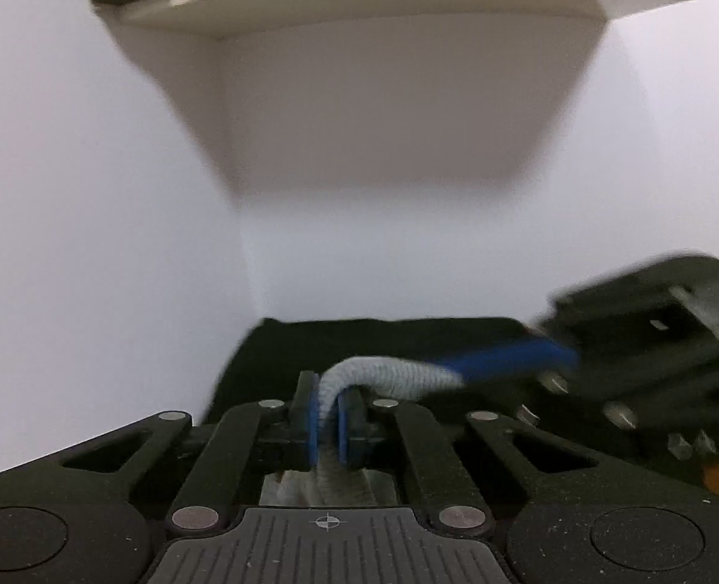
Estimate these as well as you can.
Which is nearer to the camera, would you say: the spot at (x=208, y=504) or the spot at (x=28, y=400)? The spot at (x=208, y=504).
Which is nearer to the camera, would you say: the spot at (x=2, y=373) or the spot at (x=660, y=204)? The spot at (x=2, y=373).
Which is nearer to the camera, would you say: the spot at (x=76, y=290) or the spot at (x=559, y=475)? The spot at (x=559, y=475).
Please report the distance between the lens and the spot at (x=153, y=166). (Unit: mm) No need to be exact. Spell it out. Four hundred millimetres.
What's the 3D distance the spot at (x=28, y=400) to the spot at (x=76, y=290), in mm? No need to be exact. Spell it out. Ninety-six millimetres.
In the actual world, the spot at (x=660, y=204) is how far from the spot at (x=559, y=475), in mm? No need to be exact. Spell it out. Six hundred sixty-nine millimetres.
